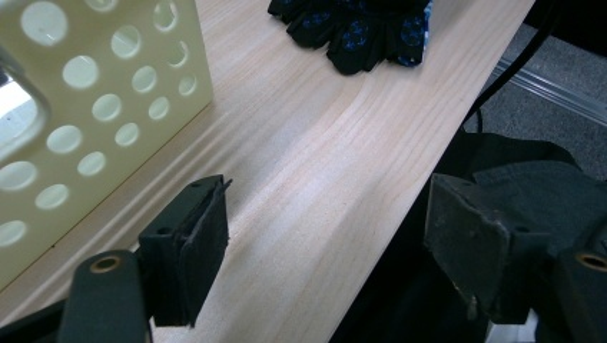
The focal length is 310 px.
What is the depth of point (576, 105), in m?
1.209
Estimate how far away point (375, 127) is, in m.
0.147
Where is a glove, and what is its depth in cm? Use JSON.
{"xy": [358, 27], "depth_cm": 16.4}
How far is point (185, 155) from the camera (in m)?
0.133
